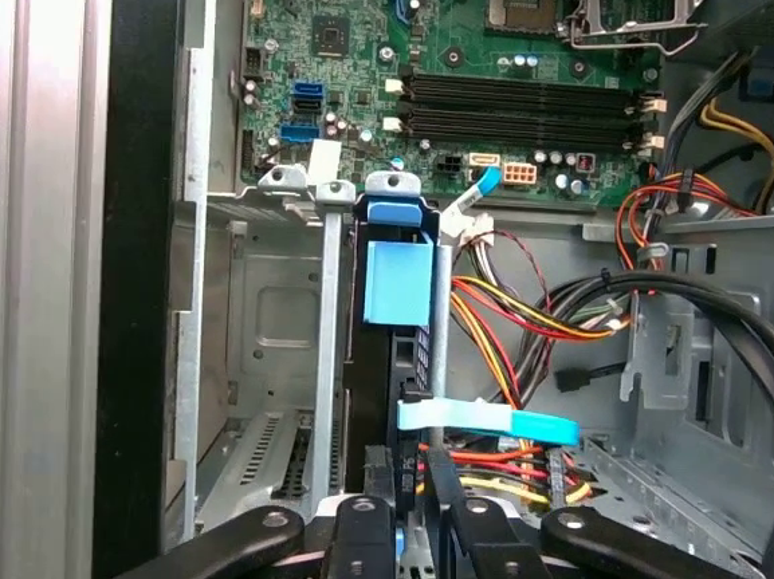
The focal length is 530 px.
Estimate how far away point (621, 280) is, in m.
0.274
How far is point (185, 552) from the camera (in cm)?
9.1
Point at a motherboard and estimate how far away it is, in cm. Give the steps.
Pixel: (419, 55)
Edge pixels: (242, 74), (659, 74)
Span in the image = 659 - 242 = 417 px
Physical span ≈ 24.5 cm
Distance = focal length · physical span / span in the image = 530 · 24.5 / 417 = 31.1 cm
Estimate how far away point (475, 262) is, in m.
0.309
